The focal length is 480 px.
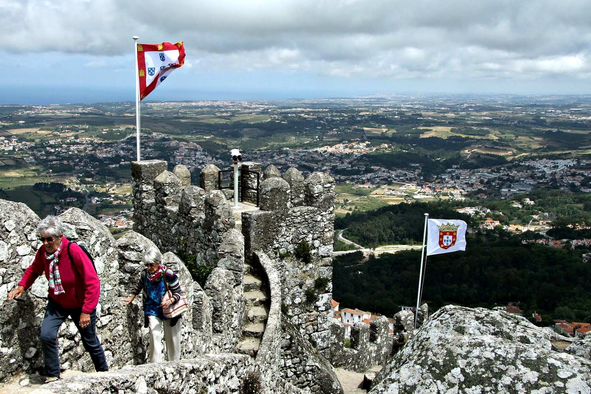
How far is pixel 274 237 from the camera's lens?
33.1ft

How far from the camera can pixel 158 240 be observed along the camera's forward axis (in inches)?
431

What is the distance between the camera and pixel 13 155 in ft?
185

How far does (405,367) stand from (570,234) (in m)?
60.0

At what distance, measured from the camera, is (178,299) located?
5.32 metres

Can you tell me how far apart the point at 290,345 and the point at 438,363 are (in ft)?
17.9

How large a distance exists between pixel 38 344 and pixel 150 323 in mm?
1208

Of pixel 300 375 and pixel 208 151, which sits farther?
pixel 208 151

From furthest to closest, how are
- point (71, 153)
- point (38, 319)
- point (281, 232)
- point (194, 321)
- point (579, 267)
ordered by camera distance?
point (71, 153), point (579, 267), point (281, 232), point (194, 321), point (38, 319)

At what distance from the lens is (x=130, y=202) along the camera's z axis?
3623 cm

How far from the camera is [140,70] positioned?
11.5 meters

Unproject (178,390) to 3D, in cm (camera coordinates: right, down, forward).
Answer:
(-88, 146, 362)

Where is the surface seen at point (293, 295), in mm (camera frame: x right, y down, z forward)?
(-50, 2173, 10620)

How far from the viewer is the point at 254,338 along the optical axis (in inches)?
307

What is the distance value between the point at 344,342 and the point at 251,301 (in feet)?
19.4

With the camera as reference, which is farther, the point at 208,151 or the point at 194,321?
the point at 208,151

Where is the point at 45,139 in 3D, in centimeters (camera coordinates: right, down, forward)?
(-3553, -813, 6881)

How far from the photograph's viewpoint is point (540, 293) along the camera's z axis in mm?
33241

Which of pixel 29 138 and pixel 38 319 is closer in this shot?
pixel 38 319

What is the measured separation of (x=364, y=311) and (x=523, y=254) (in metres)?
19.1

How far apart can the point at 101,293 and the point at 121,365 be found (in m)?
0.82

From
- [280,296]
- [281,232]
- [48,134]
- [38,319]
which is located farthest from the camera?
[48,134]

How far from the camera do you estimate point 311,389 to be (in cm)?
866
